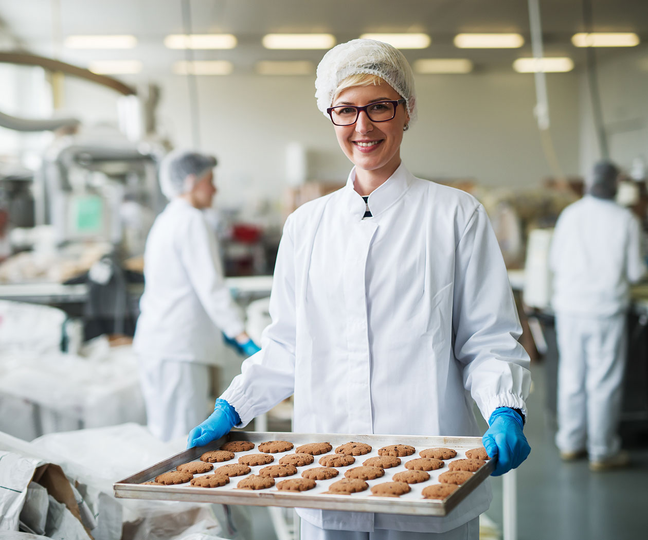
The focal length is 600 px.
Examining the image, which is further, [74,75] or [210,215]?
[210,215]

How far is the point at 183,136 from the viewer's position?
10.3 metres

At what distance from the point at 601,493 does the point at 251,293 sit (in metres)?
2.27

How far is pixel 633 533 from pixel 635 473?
752 millimetres

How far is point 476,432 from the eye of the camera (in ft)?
4.05

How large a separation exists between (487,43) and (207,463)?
31.1ft

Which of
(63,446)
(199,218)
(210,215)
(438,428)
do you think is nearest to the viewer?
(438,428)

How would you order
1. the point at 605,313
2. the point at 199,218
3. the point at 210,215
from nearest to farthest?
the point at 199,218, the point at 605,313, the point at 210,215

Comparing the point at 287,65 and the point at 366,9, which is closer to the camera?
the point at 366,9

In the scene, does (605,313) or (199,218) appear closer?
(199,218)

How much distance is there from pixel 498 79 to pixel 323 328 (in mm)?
10509

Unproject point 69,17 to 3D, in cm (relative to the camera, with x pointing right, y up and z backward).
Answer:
(-336, 334, -796)

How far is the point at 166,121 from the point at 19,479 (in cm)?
767

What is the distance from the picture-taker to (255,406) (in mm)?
1262

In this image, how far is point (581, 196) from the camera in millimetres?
9023

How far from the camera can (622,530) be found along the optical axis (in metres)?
2.51

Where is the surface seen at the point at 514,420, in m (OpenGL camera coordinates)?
(0.33, -0.26, -1.04)

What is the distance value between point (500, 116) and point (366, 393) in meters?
10.4

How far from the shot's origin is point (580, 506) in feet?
9.04

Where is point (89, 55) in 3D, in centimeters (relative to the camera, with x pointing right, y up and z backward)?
(-366, 336, -941)

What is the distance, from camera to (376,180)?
1.23 metres

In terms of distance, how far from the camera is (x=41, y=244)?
5191mm

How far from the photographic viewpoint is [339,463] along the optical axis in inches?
43.1
